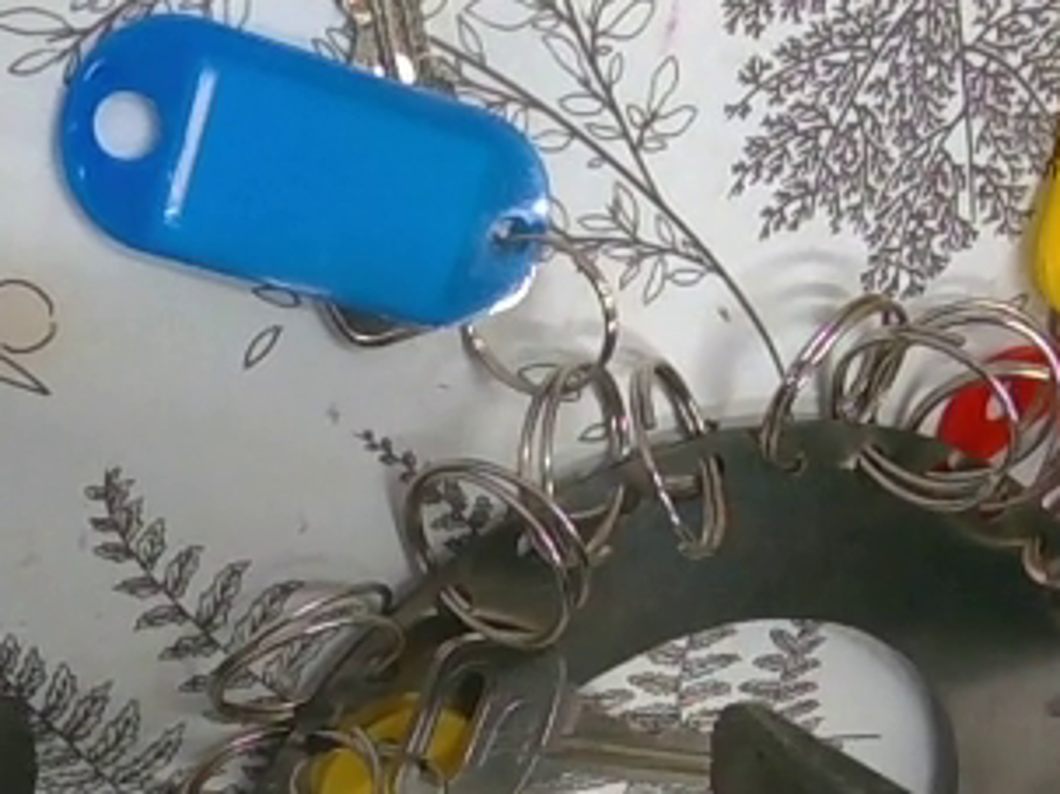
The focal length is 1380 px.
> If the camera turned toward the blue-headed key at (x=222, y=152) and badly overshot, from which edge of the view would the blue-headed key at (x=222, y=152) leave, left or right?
Right
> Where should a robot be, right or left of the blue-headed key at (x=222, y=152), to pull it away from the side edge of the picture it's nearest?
Right
